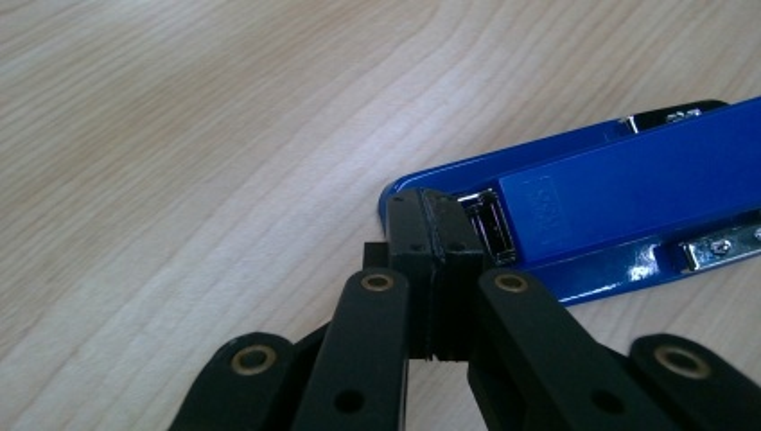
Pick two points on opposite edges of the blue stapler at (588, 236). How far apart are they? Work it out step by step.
True size ~ 5.6 cm
Endpoints: (564, 132), (602, 295)
Size in the image = sqrt((602 - 564)**2 + (295 - 132)**2) = 167 px
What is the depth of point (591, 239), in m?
0.11
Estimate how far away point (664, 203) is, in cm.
10.9
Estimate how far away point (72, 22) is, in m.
0.13
